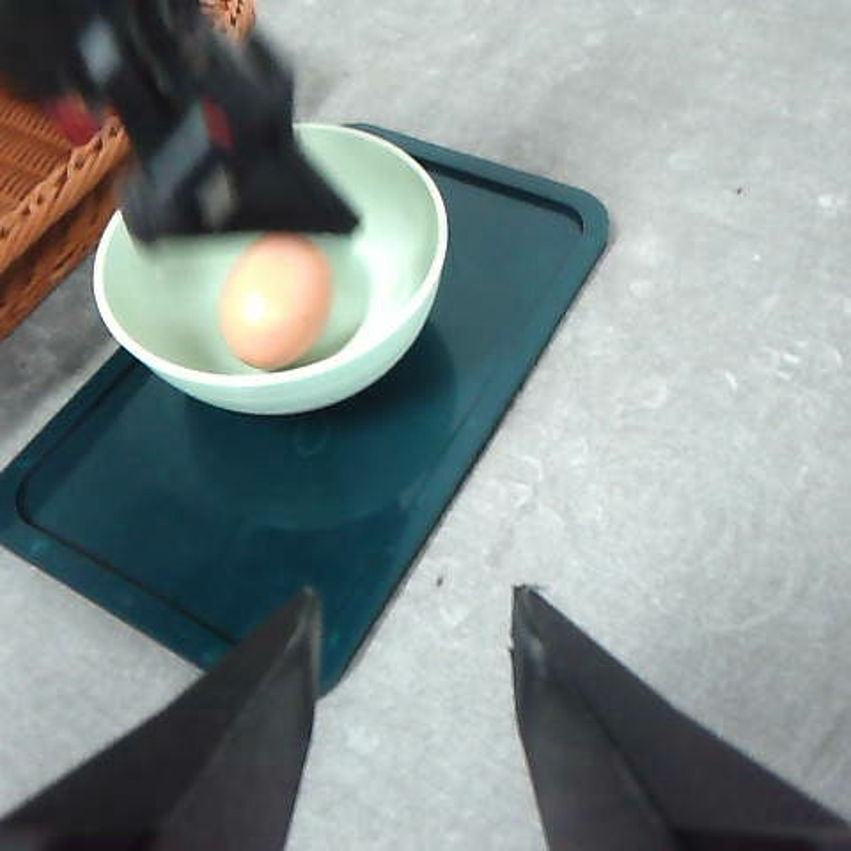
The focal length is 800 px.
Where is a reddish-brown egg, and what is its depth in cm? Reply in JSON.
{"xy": [275, 302], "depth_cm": 30.1}
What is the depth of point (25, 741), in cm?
26.9
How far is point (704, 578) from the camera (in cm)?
28.2
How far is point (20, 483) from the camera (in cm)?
31.6
